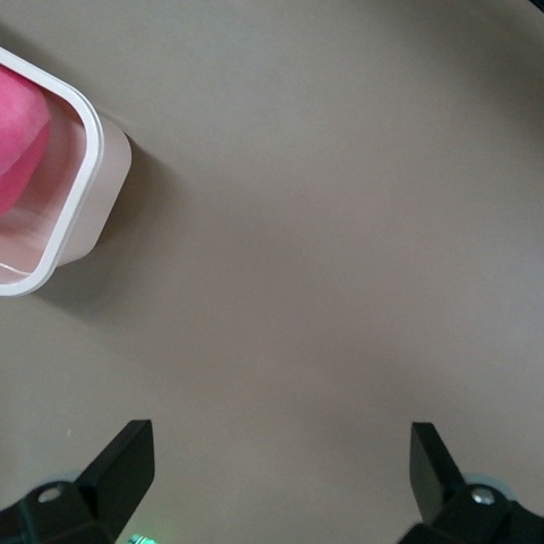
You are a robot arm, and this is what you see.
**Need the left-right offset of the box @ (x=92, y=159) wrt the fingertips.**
21.3 centimetres left, more or less.

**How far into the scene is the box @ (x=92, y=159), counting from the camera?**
Close to 44.3 centimetres.

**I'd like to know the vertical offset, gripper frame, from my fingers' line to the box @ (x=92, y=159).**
Looks like 14.3 centimetres up.

